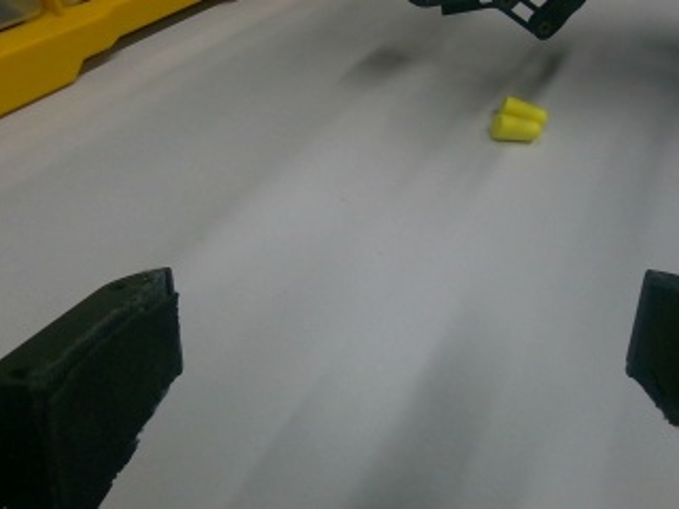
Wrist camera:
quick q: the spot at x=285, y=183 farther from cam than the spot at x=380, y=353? Yes
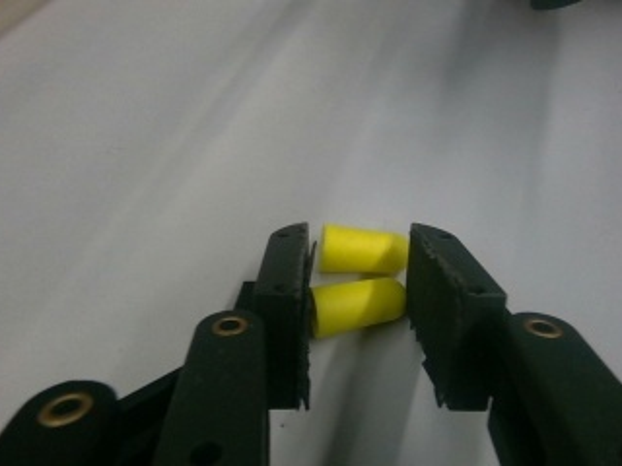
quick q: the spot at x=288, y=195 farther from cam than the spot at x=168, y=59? No
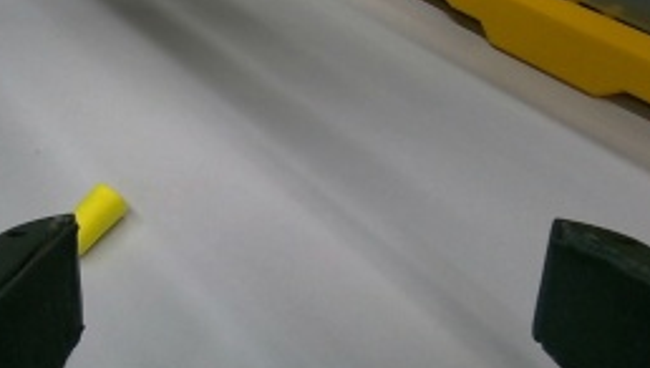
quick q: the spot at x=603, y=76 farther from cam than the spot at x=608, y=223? Yes
